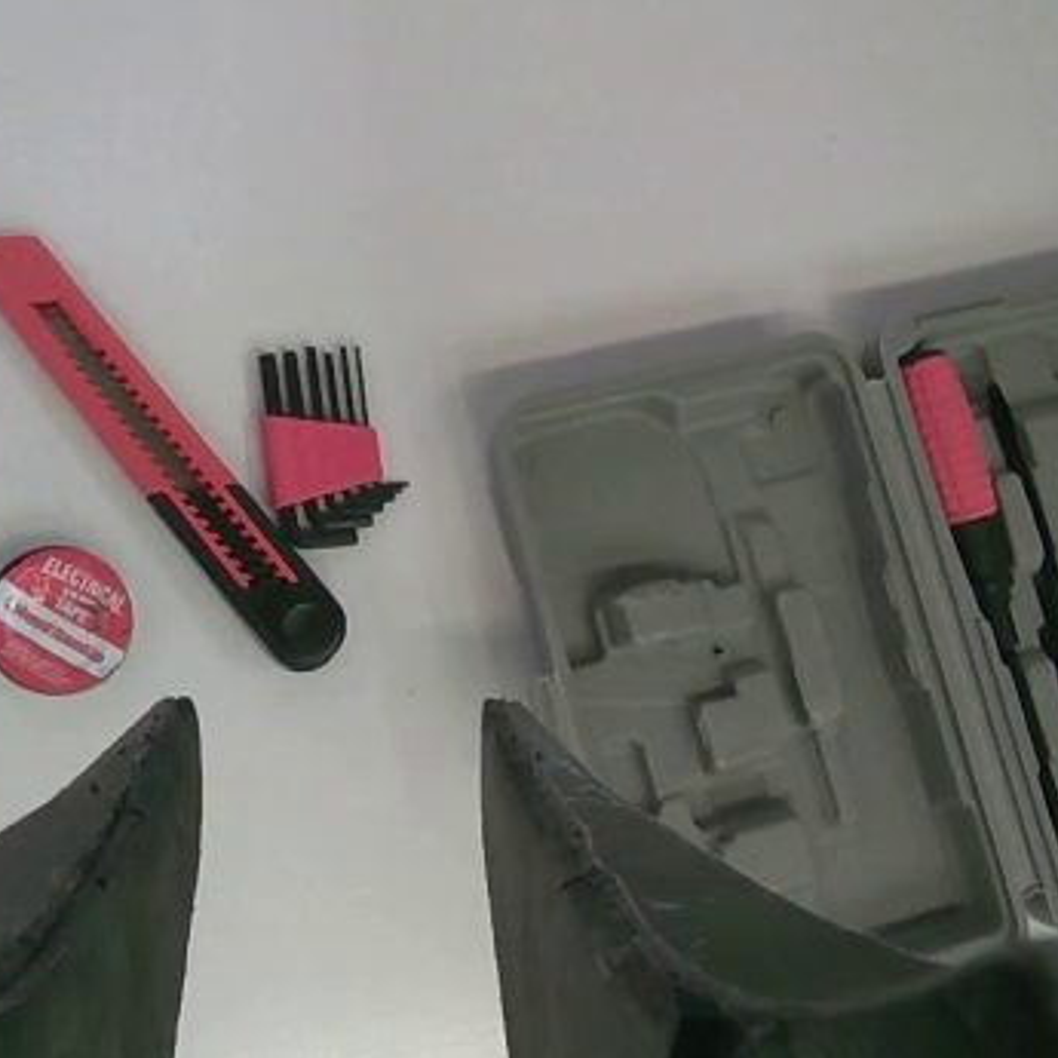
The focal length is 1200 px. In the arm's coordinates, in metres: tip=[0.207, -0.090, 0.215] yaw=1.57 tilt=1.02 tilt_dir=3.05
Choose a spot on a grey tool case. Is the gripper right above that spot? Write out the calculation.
Grey tool case: at (771, 670)
Where the gripper would land: (251, 745)
Error right in the image ~ 0.155 m
Error up in the image ~ 0.020 m
Image right, in the arm's axes = (cos(yaw), sin(yaw)) = (cos(1.57), sin(1.57)) = (0.001, 1.000)
Image up, in the arm's axes = (-sin(yaw), cos(yaw)) = (-1.000, 0.001)
Move = error right * image right + error up * image up = 0.155 * (0.001, 1.000) + 0.020 * (-1.000, 0.001) = (-0.020, 0.155) m
Target = tip + move = (0.207, -0.090) + (-0.020, 0.155) = (0.187, 0.065) m
Length of the move = sqrt((-0.020)**2 + 0.155**2) = 0.156 m
Lined up (within 0.02 m)? 0.156 >= 0.02, so no
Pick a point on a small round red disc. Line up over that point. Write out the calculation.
Small round red disc: at (56, 624)
Where the gripper would land: (251, 745)
Error right in the image ~ -0.056 m
Error up in the image ~ 0.035 m
Image right, in the arm's axes = (cos(yaw), sin(yaw)) = (cos(1.57), sin(1.57)) = (0.001, 1.000)
Image up, in the arm's axes = (-sin(yaw), cos(yaw)) = (-1.000, 0.001)
Move = error right * image right + error up * image up = -0.056 * (0.001, 1.000) + 0.035 * (-1.000, 0.001) = (-0.035, -0.056) m
Target = tip + move = (0.207, -0.090) + (-0.035, -0.056) = (0.172, -0.146) m
Length of the move = sqrt((-0.035)**2 + (-0.056)**2) = 0.066 m
Lined up before moving (within 0.02 m)? 0.066 >= 0.02, so no
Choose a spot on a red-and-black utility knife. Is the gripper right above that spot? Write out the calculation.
Red-and-black utility knife: at (90, 363)
Where the gripper would land: (251, 745)
Error right in the image ~ -0.048 m
Error up in the image ~ 0.111 m
Image right, in the arm's axes = (cos(yaw), sin(yaw)) = (cos(1.57), sin(1.57)) = (0.001, 1.000)
Image up, in the arm's axes = (-sin(yaw), cos(yaw)) = (-1.000, 0.001)
Move = error right * image right + error up * image up = -0.048 * (0.001, 1.000) + 0.111 * (-1.000, 0.001) = (-0.111, -0.048) m
Target = tip + move = (0.207, -0.090) + (-0.111, -0.048) = (0.096, -0.138) m
Length of the move = sqrt((-0.111)**2 + (-0.048)**2) = 0.121 m
Lined up (within 0.02 m)? 0.121 >= 0.02, so no
